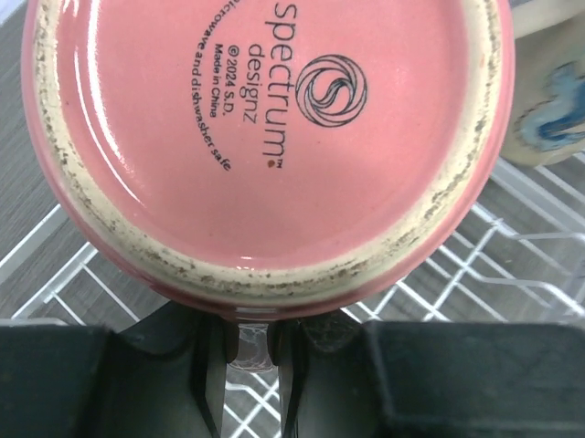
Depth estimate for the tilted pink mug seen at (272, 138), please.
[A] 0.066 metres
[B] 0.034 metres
[A]
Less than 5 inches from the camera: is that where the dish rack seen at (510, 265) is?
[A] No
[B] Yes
[A]
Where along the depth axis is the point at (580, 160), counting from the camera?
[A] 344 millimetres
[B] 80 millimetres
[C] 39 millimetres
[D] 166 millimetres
[A]
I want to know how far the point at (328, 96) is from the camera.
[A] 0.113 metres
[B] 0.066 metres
[B]
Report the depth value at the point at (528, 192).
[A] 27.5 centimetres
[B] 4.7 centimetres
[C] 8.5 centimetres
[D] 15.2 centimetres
[A]
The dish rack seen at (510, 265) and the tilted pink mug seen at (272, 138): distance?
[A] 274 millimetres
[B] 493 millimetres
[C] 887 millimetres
[A]
